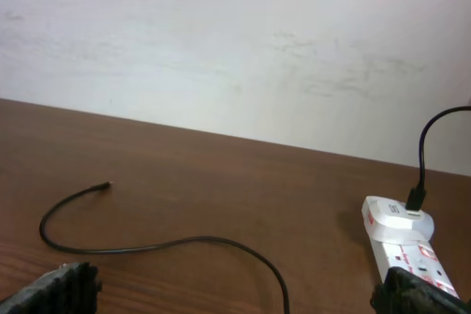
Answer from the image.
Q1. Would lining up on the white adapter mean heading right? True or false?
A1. True

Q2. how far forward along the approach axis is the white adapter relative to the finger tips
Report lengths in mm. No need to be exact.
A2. Approx. 208 millimetres

